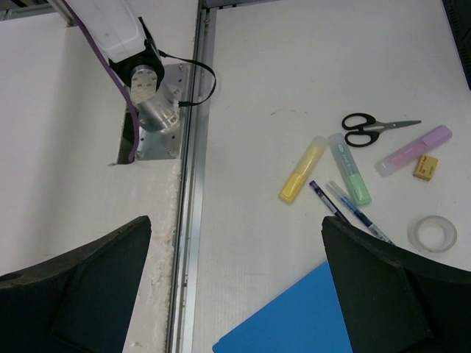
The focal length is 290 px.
I'm trying to figure out where the blue folder is compared to the tips of the gripper fingers. Can you give me x, y, z in millimeters? The axes follow the camera: x right, y up, z backward.
(85, -165, -229)
pos of the tape roll relative to cam, x right, y up, z backward, in millimeters
(262, -56, -379)
